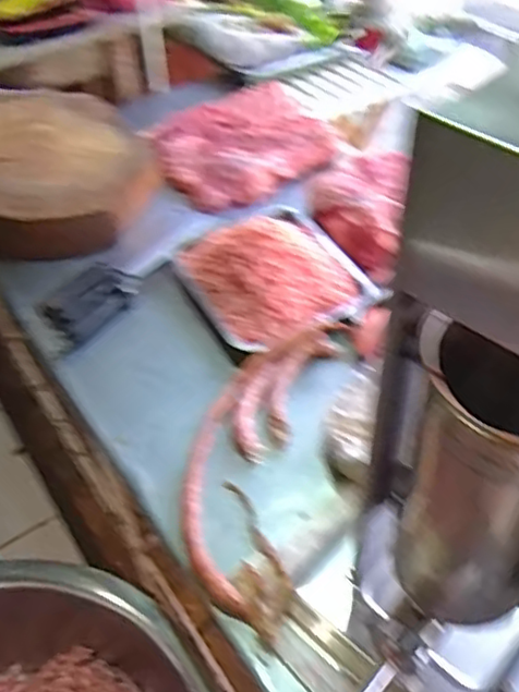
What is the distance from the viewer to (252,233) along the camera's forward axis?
1.097 meters

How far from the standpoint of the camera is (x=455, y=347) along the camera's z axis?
0.540 m

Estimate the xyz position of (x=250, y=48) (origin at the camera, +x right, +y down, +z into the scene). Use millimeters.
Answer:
(-19, -696, 1616)

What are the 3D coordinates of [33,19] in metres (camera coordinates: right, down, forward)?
(-0.464, -0.677, 1.468)

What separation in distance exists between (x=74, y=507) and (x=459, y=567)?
1226mm

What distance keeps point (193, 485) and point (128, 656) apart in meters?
0.280

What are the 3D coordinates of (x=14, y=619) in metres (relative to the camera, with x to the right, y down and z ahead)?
(-0.334, 0.376, 0.986)

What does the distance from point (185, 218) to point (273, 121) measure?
0.951ft

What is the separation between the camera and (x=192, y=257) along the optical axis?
3.878 ft

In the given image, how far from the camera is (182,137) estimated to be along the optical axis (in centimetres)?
139.3

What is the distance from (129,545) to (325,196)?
0.791 metres

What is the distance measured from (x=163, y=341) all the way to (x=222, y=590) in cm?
44.8

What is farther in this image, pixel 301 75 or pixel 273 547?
pixel 301 75

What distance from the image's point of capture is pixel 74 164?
1292 millimetres

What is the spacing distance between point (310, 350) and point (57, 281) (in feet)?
1.459

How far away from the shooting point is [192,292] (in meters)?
1.138

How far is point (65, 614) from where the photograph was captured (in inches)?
39.64

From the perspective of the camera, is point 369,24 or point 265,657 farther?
point 369,24

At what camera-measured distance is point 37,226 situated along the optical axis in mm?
1292

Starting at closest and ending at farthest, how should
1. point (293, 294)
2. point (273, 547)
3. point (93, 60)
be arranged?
1. point (273, 547)
2. point (293, 294)
3. point (93, 60)

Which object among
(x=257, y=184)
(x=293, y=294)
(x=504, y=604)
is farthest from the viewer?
(x=257, y=184)

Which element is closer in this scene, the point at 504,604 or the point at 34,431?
the point at 504,604

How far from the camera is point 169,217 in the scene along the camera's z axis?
4.319 feet
